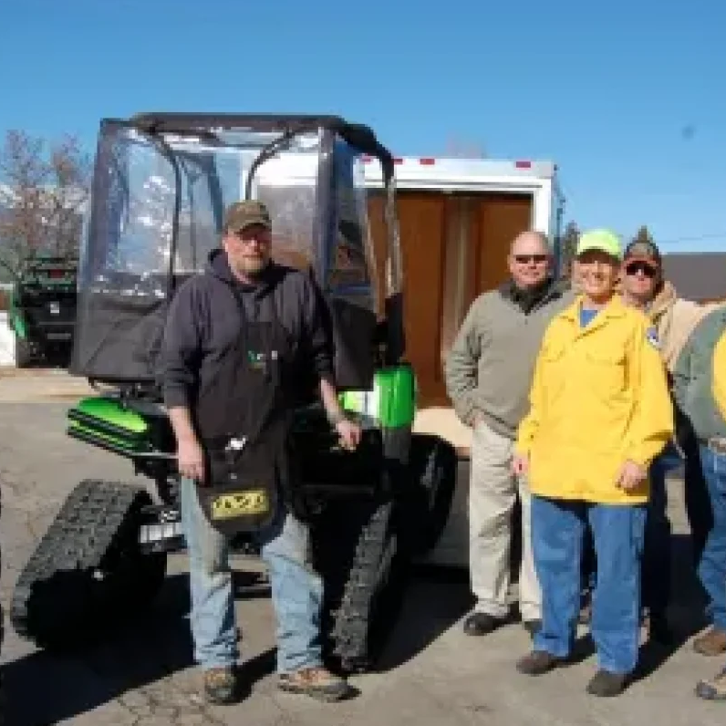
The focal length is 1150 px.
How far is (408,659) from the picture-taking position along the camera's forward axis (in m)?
4.96

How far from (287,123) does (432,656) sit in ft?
7.98

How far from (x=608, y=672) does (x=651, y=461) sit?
0.87m

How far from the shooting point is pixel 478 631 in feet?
17.4

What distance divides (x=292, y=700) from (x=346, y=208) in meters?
2.12

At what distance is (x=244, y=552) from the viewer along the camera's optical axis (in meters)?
5.52

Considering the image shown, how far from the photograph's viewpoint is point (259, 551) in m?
4.56

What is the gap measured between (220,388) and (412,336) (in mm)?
8030

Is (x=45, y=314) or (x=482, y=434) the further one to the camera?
(x=45, y=314)

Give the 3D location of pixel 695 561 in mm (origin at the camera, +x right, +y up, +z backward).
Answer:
(1592, -950, -5450)

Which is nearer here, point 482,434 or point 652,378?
point 652,378

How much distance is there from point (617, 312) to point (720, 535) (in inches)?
50.1

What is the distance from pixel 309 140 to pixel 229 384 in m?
1.39

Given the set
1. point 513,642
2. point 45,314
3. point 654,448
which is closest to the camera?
point 654,448

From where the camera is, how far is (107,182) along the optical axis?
500 cm

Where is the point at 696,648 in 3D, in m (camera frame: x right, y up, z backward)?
(1.51, -1.29, -5.14)

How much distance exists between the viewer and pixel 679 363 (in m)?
5.17

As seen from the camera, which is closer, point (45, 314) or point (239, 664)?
point (239, 664)

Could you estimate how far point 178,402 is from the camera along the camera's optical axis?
4.17 m

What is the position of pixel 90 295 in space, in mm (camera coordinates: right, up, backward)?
(-1126, 278, -4801)

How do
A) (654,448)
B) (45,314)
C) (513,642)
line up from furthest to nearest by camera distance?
1. (45,314)
2. (513,642)
3. (654,448)

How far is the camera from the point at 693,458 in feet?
17.2

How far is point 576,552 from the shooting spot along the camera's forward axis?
471cm
